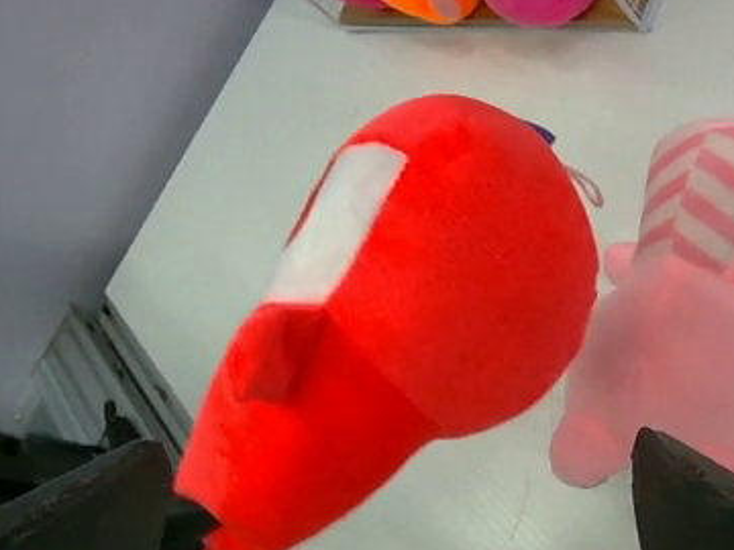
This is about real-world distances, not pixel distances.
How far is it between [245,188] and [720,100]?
429 mm

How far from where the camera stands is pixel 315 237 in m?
0.262

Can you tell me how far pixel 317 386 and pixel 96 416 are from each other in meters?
0.599

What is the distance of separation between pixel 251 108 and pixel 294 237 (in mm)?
535

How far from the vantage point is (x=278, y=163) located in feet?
2.386

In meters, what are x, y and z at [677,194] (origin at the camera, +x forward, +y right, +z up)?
(0.373, 0.146, 0.038)

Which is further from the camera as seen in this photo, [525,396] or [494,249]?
[525,396]

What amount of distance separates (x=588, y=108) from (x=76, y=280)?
59.1cm

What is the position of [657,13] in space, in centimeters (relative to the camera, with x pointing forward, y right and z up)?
(50.5, 18.2, 16.3)

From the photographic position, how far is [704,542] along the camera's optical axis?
0.341 feet

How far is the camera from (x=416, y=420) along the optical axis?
0.258 m

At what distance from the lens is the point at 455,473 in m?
0.491

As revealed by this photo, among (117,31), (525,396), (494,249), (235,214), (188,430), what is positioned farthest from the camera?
(117,31)

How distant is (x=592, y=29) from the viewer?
1.754 ft

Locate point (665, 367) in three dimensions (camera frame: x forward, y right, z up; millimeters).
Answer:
(347, 133, -41)

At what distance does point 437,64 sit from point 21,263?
48.2 centimetres

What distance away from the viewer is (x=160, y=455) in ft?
0.482

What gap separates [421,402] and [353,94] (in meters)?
0.473

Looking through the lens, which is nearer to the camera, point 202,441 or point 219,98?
point 202,441

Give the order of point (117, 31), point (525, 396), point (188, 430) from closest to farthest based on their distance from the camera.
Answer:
point (525, 396) < point (188, 430) < point (117, 31)

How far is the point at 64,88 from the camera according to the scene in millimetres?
793

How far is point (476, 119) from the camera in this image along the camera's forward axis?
0.258 metres

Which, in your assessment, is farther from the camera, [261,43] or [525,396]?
[261,43]
